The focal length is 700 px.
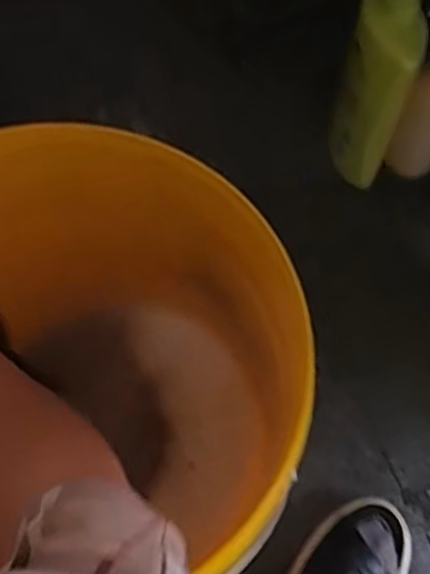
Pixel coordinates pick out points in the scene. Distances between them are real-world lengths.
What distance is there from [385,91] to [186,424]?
377 mm

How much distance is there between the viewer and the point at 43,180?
0.50 meters

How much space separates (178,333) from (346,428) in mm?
233

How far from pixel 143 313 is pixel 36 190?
0.613 feet

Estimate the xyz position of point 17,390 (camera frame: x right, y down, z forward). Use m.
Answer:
(-0.126, 0.066, 0.446)

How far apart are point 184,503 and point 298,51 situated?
1.766 feet

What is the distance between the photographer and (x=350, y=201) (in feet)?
2.90

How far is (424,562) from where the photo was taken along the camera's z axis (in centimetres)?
67.4

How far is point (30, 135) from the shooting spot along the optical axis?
1.516 feet

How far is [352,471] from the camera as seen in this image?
0.73 meters

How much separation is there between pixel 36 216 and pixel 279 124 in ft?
1.42

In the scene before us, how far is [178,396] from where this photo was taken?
659 mm

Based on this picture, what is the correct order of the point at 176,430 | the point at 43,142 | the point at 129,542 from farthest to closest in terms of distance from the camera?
the point at 176,430, the point at 43,142, the point at 129,542

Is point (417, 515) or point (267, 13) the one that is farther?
point (267, 13)

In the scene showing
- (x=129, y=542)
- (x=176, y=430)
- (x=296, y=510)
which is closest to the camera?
(x=129, y=542)

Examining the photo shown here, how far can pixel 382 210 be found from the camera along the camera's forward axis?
0.88 m

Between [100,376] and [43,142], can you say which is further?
[100,376]

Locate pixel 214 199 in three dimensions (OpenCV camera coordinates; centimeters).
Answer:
(0.0, -5.7, 47.3)

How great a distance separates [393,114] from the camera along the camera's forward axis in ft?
2.40

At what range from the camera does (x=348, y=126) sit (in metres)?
0.78

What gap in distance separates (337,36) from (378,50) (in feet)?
0.55

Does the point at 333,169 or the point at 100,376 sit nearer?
the point at 100,376

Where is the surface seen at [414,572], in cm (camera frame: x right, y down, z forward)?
(20.2, 28.8, 67.3)
